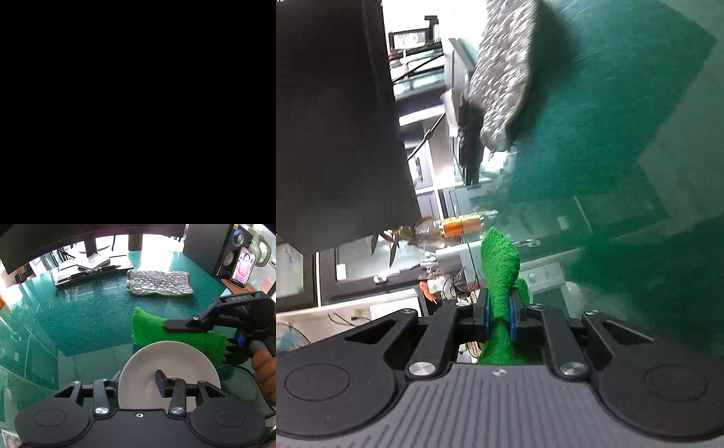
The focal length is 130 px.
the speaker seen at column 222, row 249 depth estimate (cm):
25.9
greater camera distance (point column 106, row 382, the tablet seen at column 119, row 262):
tablet seen at column 119, row 262
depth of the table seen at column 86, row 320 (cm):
22.5
